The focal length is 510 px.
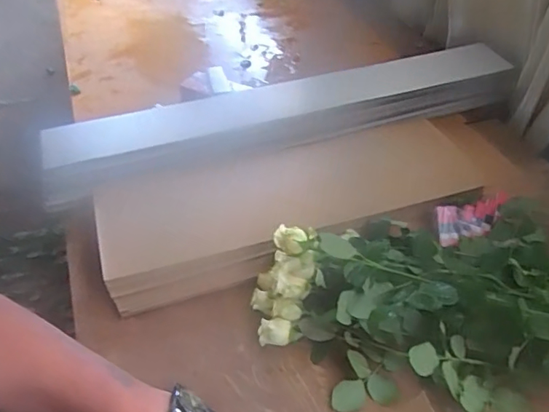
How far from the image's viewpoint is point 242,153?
3.027 feet

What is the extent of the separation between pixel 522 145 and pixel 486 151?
164 mm

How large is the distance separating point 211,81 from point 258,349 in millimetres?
617

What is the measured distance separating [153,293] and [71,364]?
1.097 feet

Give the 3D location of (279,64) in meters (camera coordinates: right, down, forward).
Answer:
(0.013, -0.343, 1.225)

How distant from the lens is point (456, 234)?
0.818 metres

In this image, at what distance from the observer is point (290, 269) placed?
27.85 inches

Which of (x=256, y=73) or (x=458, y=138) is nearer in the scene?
(x=458, y=138)

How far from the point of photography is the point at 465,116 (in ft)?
3.591

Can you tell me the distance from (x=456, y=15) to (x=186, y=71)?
70.4cm

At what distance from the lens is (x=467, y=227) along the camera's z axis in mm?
816

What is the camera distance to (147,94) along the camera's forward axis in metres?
1.084

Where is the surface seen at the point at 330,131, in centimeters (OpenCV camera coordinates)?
(11.2, -14.7, 100.0)

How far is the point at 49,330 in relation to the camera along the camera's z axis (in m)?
0.429

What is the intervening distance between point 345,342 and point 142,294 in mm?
301

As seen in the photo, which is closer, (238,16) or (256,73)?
(256,73)

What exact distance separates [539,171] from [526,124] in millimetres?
119

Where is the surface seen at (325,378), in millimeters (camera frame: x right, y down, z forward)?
(69, 233, 682)

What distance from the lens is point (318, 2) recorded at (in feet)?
4.566

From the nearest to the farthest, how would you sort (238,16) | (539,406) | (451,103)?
(539,406) → (451,103) → (238,16)

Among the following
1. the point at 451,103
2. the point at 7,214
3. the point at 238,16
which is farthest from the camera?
the point at 7,214

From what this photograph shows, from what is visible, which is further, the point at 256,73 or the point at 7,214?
the point at 7,214

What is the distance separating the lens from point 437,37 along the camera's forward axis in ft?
4.289
